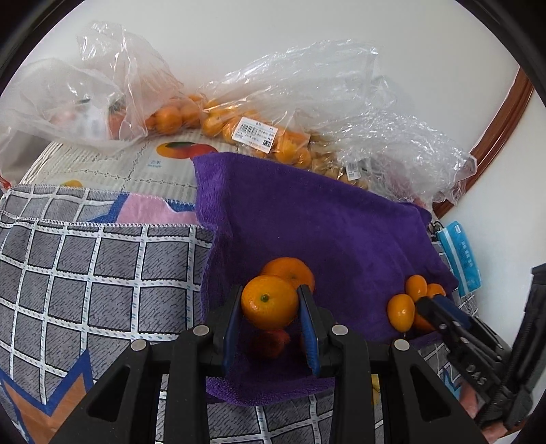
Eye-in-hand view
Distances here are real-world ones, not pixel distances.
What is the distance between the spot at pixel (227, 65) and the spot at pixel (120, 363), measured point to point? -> 36.8 centimeters
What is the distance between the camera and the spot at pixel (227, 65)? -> 24.3 centimeters
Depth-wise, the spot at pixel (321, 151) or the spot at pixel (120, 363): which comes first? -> The spot at pixel (120, 363)
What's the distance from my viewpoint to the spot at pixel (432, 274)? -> 24.8 centimeters
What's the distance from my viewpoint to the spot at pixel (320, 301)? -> 17.5 centimeters
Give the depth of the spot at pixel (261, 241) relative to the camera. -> 18.6 centimeters
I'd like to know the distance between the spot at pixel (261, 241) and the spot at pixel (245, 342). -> 9.0 centimeters
